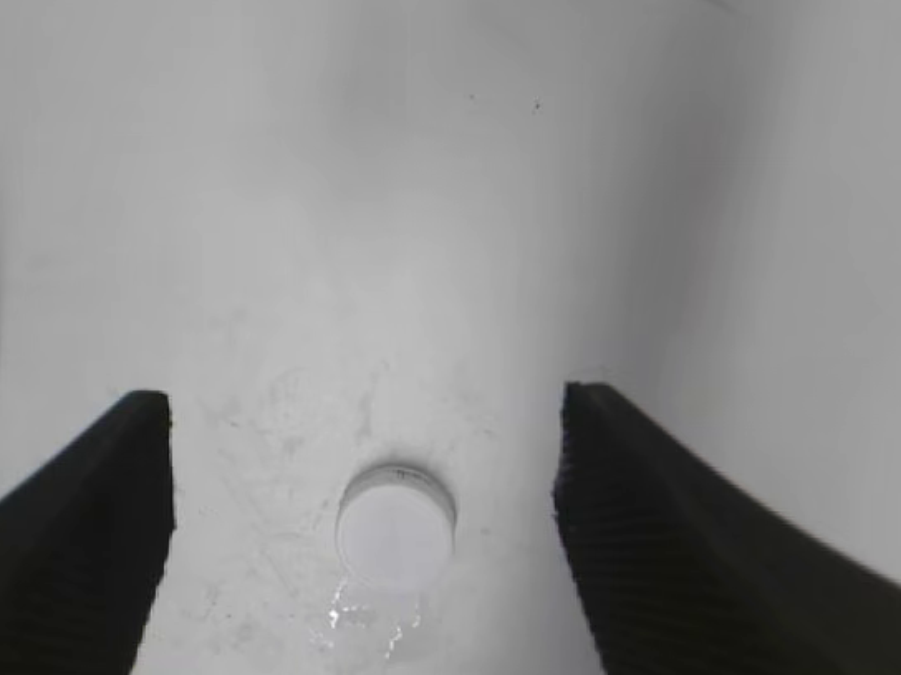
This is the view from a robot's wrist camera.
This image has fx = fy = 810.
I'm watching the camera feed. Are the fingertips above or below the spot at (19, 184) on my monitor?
Below

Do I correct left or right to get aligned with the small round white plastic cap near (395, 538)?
Right

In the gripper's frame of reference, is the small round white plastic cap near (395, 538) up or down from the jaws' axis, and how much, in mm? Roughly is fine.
115 millimeters down

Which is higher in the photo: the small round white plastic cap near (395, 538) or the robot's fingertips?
The robot's fingertips

